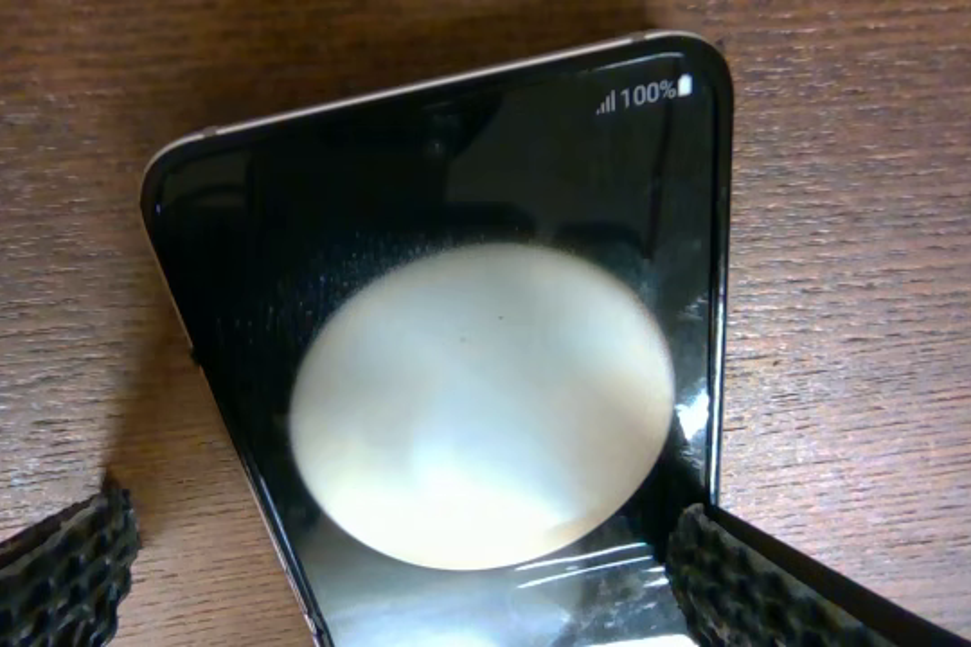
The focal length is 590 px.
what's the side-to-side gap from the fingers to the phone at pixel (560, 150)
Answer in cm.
Probably 1.8 centimeters to the right.
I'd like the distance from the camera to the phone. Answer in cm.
7.0 centimeters or so.
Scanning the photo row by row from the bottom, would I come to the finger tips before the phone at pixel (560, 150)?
Yes.
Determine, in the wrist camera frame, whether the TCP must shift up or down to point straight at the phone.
That's a move up.
